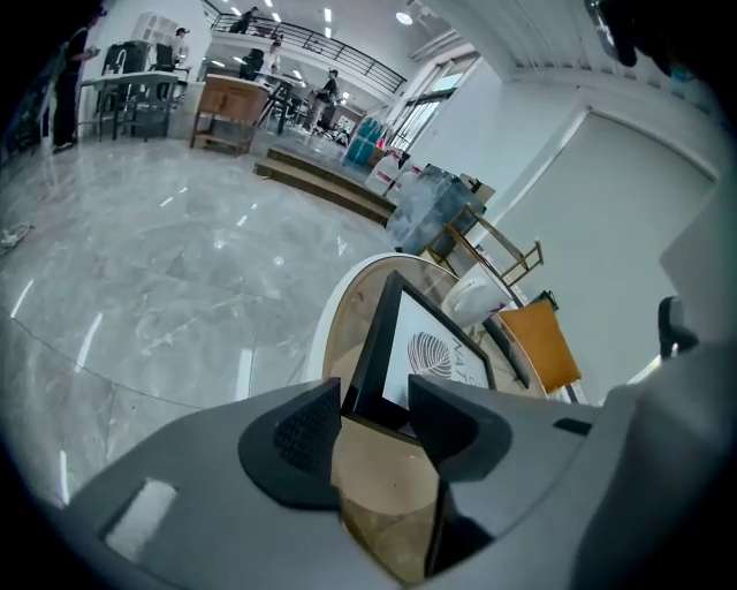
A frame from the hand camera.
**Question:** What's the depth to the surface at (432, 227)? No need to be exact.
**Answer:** 139 cm, roughly.

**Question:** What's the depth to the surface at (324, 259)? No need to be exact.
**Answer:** 93 cm, roughly.

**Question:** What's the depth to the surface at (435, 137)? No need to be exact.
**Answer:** 210 cm, roughly.

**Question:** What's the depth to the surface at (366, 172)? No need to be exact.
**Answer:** 240 cm, roughly.

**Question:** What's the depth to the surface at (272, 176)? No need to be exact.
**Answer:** 123 cm, roughly.

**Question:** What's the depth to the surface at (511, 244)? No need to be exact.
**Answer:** 89 cm, roughly.

